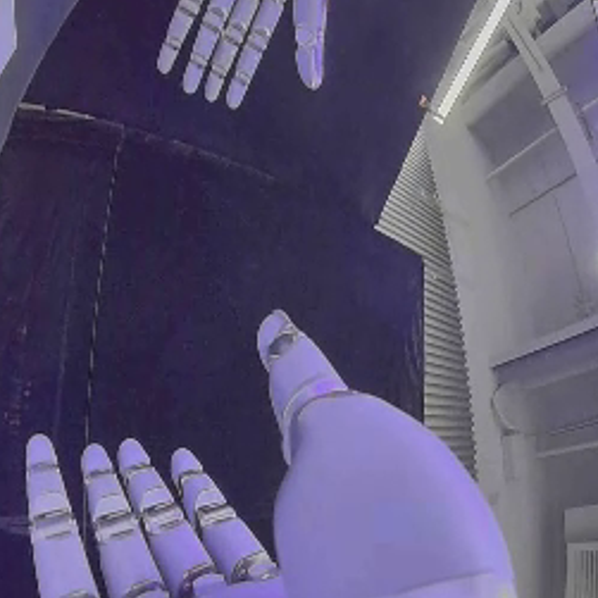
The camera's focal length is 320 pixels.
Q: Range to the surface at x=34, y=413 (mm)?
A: 541 mm
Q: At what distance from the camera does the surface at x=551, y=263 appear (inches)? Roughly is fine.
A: 90 in
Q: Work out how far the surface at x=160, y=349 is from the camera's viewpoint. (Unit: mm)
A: 752 mm
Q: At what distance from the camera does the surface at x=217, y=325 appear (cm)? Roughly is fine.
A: 84 cm
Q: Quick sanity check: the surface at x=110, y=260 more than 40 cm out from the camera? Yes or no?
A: Yes
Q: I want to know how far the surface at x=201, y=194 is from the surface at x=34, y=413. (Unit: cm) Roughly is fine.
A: 64 cm
